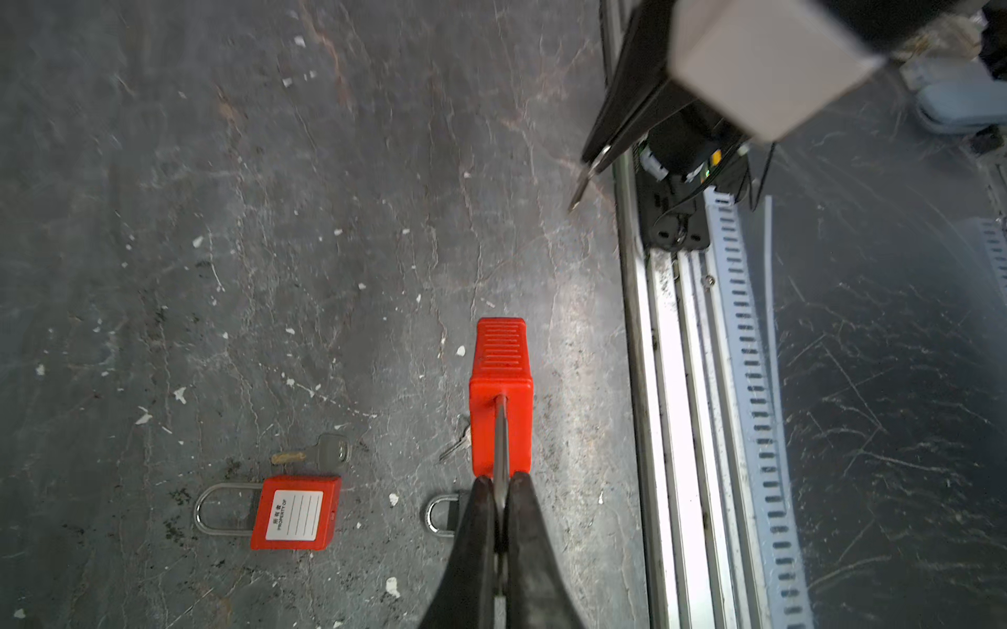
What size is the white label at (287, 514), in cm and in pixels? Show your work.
Actual size ≈ 3.0 cm
Edge pixels: (270, 514), (319, 516)
Size in pixels = √((319 − 270)² + (516 − 514)²) = 49 px
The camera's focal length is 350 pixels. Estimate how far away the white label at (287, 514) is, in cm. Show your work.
Distance = focal length × actual size / size in pixels = 350 × 3.0 / 49 = 21.4 cm
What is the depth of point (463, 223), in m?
0.326
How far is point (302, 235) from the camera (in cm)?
29.8
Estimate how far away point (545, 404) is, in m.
0.296
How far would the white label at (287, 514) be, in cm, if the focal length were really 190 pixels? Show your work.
Distance = focal length × actual size / size in pixels = 190 × 3.0 / 49 = 11.6 cm
